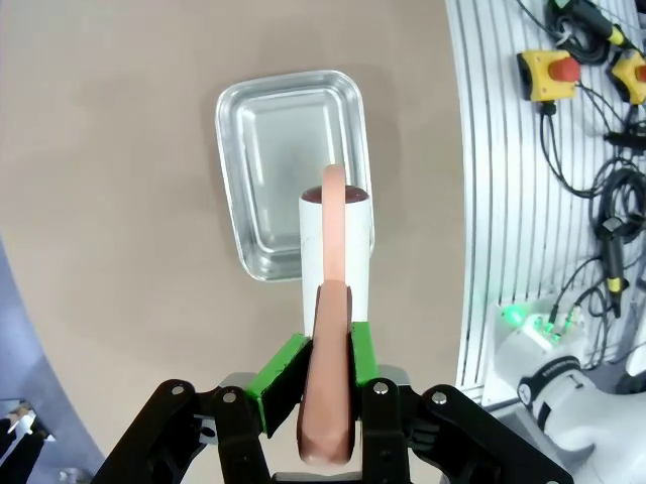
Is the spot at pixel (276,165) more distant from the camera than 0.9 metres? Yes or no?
No
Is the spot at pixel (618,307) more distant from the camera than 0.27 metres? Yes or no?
Yes
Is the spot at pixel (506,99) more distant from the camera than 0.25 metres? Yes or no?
Yes
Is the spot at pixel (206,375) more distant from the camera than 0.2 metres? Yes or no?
Yes
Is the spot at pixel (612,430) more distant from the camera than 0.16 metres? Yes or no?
Yes
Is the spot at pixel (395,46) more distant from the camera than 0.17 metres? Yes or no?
Yes
